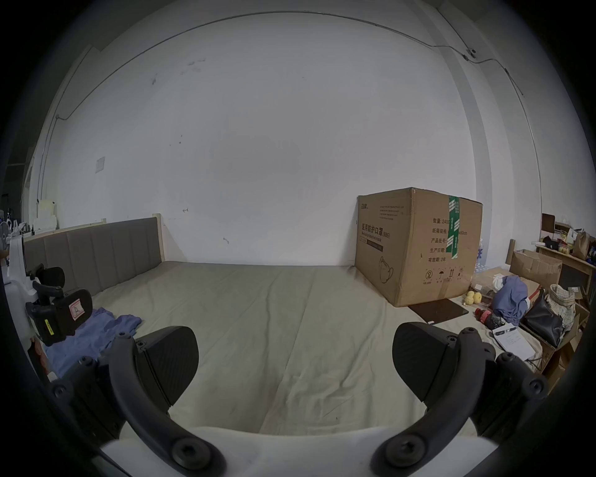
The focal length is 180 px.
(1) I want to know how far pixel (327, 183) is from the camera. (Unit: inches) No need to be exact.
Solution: roughly 45 in
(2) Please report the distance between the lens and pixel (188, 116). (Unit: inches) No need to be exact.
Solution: roughly 40 in
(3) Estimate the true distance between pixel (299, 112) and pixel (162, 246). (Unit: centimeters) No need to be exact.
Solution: roughly 147 cm
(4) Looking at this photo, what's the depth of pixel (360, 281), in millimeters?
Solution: roughly 937 mm
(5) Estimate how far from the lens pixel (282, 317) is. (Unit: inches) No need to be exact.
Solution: roughly 23 in
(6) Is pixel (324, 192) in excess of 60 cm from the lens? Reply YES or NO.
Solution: YES
